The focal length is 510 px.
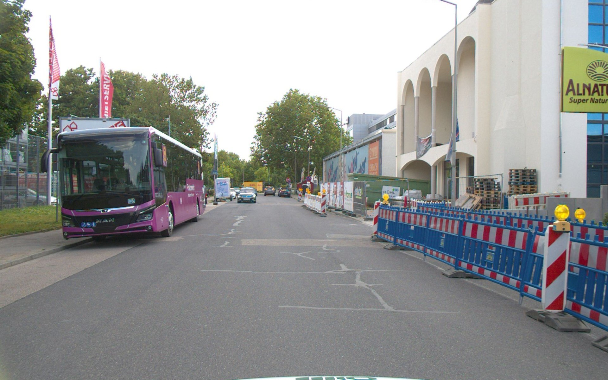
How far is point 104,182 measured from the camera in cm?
1640

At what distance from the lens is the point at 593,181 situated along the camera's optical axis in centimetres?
2459

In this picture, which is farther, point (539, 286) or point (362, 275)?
point (362, 275)

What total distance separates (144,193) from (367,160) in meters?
48.6

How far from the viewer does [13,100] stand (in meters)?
16.3

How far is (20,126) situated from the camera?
17963mm

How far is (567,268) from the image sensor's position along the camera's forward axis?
6450 mm

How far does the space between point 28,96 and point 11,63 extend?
1847 mm

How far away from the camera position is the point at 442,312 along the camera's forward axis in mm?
6431

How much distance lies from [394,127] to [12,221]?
39749 mm

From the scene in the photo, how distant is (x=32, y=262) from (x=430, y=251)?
892cm

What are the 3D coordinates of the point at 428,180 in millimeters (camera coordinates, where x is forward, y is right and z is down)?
(41982, 9800, -531)

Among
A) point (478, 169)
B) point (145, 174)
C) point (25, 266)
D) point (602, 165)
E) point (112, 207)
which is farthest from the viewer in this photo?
point (478, 169)

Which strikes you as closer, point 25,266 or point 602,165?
point 25,266

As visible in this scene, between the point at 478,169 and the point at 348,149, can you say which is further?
the point at 348,149

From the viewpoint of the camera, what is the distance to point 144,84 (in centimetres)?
7886

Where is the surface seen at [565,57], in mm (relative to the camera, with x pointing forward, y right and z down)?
(14044, 7044, -3379)

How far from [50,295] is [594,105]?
13.8m

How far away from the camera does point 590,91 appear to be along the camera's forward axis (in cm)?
1401

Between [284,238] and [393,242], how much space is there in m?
3.16

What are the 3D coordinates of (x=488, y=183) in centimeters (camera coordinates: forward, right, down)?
(2495, 878, -17)

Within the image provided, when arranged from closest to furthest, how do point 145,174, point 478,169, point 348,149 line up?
point 145,174 < point 478,169 < point 348,149

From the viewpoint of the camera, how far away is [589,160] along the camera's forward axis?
24.6 meters
